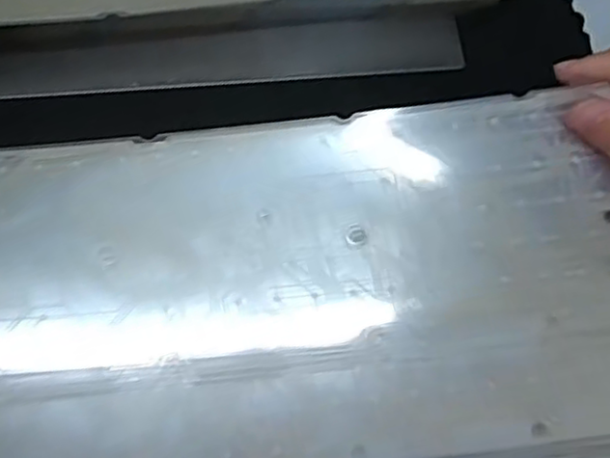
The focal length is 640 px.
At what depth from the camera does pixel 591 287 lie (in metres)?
0.352

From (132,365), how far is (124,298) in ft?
0.114

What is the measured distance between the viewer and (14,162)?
0.322 metres

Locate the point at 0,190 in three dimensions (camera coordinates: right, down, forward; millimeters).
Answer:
(-156, -20, 314)

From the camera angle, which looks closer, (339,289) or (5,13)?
(339,289)

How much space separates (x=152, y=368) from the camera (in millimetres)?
295

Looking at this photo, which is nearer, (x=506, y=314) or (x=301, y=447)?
(x=301, y=447)

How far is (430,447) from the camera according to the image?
1.006 ft

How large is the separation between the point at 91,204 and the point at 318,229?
11.6 centimetres

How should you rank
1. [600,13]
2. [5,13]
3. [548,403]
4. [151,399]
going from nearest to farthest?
[151,399], [548,403], [5,13], [600,13]

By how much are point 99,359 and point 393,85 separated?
0.273 meters

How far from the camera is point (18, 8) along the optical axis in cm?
38.4

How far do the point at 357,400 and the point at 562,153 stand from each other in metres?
0.165

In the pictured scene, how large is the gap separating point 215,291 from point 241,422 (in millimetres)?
65

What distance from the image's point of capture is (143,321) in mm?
302

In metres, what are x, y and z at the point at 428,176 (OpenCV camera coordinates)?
(0.059, -0.024, 0.350)

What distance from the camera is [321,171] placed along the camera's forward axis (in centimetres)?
34.5

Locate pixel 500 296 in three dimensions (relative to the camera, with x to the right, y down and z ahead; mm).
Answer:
(94, 36, 343)

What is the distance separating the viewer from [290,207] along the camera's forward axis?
13.30 inches

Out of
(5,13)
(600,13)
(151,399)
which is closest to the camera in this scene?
(151,399)

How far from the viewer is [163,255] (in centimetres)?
31.7

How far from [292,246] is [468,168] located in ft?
0.321
